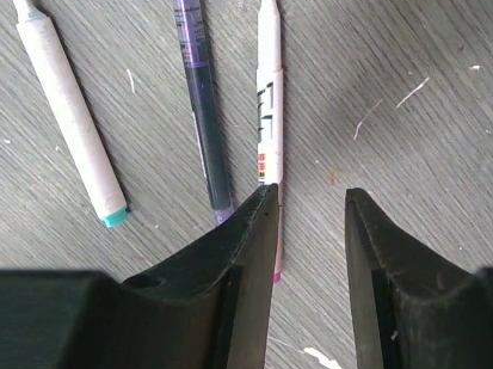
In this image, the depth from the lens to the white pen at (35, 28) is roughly 7.0in.
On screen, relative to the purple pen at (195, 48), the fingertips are lower.
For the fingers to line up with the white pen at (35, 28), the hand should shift 4.2in left.
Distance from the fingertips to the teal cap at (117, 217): 4.2in.
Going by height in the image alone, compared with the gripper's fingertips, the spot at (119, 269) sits lower.
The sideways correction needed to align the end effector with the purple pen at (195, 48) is 1.7in left.
